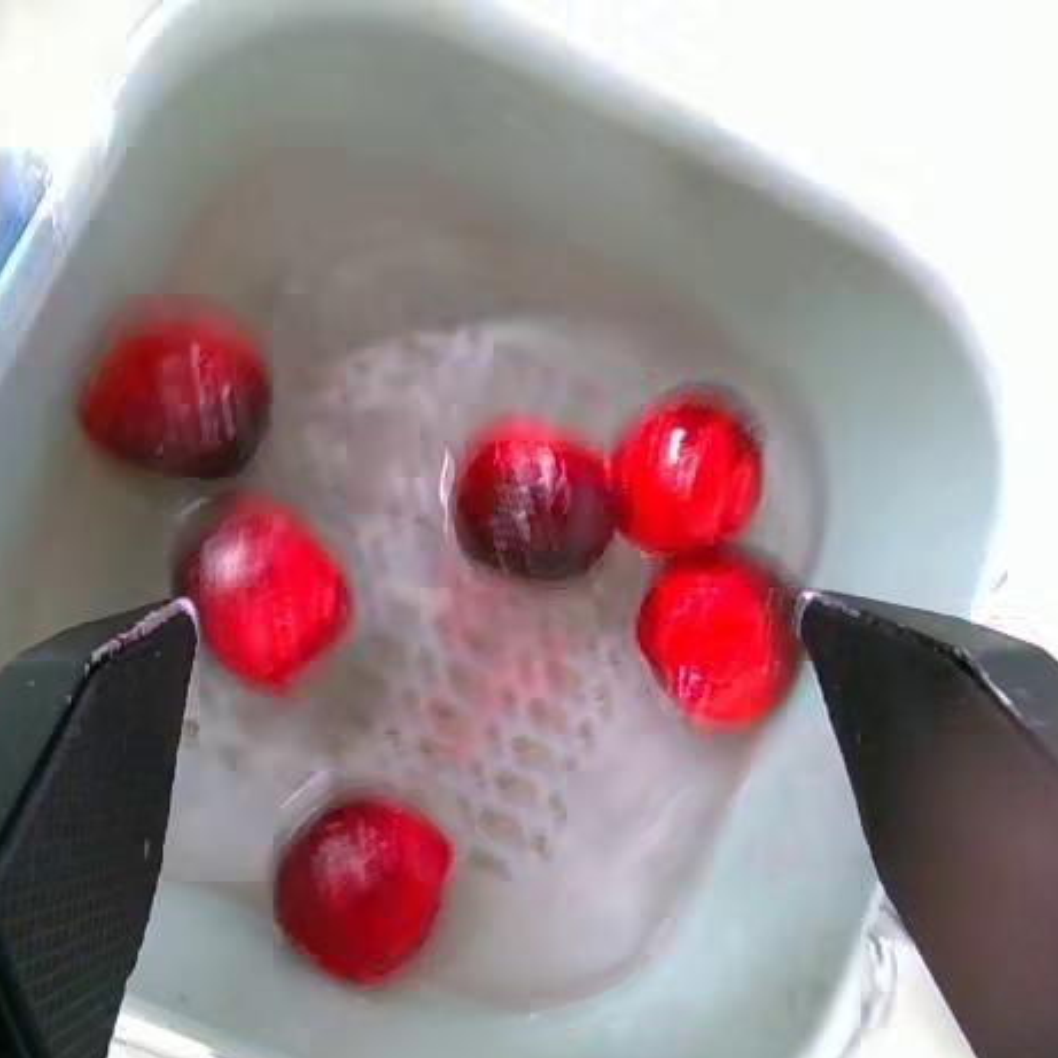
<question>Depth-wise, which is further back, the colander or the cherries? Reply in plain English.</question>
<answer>Ranking the colander and the cherries by depth, the farther comes out as the colander.</answer>
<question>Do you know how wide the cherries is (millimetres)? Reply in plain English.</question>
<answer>A gripper closing on the cherries needs an opening of about 28 millimetres.</answer>
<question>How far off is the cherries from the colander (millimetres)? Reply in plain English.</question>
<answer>The straight-line distance between the colander and the cherries is 44 millimetres.</answer>
